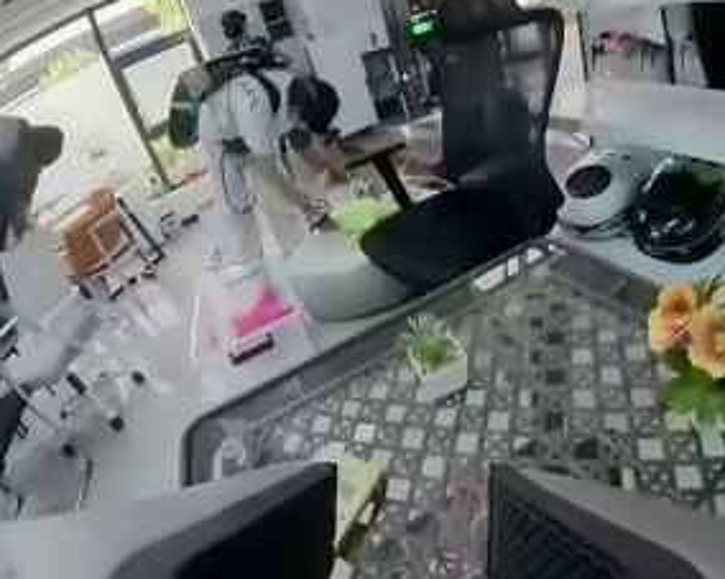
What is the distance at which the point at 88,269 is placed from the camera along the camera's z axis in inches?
92.20

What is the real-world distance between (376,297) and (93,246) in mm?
2011

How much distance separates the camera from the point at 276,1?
315.7 cm

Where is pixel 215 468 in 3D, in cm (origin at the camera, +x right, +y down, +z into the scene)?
(-17.9, 21.3, 43.0)

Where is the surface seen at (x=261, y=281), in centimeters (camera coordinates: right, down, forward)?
(-48.5, -3.6, 183.1)

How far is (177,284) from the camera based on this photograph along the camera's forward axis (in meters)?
2.764

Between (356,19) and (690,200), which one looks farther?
(356,19)

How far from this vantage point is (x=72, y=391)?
1880 mm

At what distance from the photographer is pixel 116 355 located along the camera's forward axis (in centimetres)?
218.5

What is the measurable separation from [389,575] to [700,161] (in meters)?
1.473

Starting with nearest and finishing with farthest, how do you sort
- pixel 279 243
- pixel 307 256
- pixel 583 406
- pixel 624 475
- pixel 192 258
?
1. pixel 624 475
2. pixel 583 406
3. pixel 307 256
4. pixel 279 243
5. pixel 192 258

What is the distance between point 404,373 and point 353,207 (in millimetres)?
1819

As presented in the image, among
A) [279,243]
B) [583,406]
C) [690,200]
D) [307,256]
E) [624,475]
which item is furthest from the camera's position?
[279,243]

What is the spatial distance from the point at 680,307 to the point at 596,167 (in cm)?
129.5

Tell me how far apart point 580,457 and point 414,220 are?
1.030 metres

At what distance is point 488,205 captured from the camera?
3.822 ft

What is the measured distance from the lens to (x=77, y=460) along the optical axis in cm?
148.1

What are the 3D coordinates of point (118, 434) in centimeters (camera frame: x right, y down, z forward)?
(-112.1, 66.0, 157.5)

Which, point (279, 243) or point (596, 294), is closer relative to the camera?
point (596, 294)

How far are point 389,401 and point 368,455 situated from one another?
7.1cm

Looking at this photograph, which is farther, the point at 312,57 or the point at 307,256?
the point at 312,57

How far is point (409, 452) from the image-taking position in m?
0.376

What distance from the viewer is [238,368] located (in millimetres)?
1367
